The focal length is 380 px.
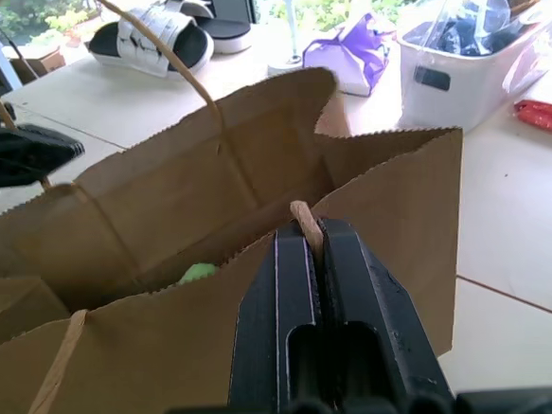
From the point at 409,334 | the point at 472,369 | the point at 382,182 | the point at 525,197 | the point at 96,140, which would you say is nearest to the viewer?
the point at 409,334

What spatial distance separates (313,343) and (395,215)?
3.20 inches

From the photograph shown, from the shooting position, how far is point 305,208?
0.091 metres

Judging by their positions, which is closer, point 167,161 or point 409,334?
point 409,334

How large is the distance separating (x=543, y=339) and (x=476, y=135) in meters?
0.223

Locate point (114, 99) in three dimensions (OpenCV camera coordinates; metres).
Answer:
(-0.246, -0.164, 0.563)

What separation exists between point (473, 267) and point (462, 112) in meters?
0.174

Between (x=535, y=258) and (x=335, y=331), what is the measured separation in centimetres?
27.8

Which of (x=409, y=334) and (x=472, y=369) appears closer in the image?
(x=409, y=334)

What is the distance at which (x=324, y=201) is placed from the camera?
0.116 m

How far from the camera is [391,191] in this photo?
127 mm

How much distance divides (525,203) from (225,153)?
0.255 meters

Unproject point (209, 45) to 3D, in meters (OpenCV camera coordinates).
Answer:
(-0.102, -0.249, 0.569)

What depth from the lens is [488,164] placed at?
1.154 feet

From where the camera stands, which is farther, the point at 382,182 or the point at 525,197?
the point at 525,197

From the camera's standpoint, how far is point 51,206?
230 millimetres

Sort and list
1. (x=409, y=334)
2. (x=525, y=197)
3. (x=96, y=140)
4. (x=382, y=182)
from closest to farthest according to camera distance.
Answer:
(x=409, y=334) → (x=382, y=182) → (x=525, y=197) → (x=96, y=140)

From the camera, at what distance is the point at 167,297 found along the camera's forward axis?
0.121 m

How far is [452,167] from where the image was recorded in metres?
0.135

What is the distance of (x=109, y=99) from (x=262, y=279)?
57.7cm

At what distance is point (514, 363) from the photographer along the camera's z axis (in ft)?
0.735

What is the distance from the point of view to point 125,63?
0.633 metres

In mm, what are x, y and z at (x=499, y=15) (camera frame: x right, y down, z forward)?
(218, -187, 356)
